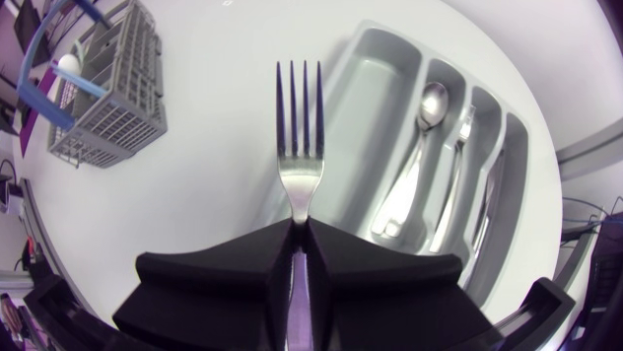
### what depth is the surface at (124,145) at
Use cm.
21.3cm.

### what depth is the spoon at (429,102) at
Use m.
0.236m.

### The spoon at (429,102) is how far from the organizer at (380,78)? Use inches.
2.8in.

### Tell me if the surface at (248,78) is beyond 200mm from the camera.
Yes.

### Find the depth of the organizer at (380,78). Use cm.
26.5cm.

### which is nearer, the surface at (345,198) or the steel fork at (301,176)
The steel fork at (301,176).

